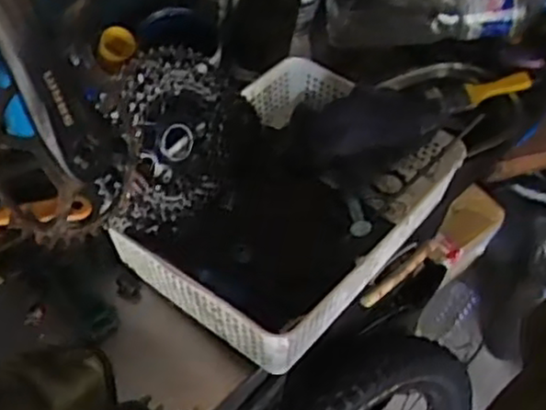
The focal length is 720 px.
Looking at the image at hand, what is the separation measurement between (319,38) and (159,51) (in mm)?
304

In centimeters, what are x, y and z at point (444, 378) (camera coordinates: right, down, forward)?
(25.1, 25.4, 106.4)

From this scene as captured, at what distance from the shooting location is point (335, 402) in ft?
2.839

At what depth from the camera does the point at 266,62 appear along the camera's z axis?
1.015 m

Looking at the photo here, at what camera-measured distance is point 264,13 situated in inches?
35.26

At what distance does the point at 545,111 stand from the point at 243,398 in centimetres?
56.5

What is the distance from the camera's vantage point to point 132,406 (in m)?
0.675

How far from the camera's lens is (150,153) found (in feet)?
2.430

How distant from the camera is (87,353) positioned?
69.4cm

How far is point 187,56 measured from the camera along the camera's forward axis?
76.1 cm

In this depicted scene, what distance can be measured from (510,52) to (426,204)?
1.002 feet

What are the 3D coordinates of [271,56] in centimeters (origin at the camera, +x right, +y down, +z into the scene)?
(-0.2, -20.9, 100.5)

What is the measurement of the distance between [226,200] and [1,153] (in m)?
0.341

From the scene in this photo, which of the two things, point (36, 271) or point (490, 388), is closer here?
point (36, 271)

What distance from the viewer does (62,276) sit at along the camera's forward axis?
758mm

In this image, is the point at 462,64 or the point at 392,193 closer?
the point at 392,193

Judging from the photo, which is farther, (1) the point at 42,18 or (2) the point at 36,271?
(2) the point at 36,271

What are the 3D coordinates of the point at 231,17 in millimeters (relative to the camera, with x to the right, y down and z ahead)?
(-53, -237, 899)

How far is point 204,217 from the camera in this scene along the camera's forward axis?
2.595 feet

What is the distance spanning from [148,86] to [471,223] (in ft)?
2.506

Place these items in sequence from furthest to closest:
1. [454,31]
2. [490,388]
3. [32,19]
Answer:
[490,388] → [454,31] → [32,19]

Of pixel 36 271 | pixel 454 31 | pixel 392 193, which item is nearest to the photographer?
pixel 36 271

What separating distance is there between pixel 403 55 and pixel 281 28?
0.551ft
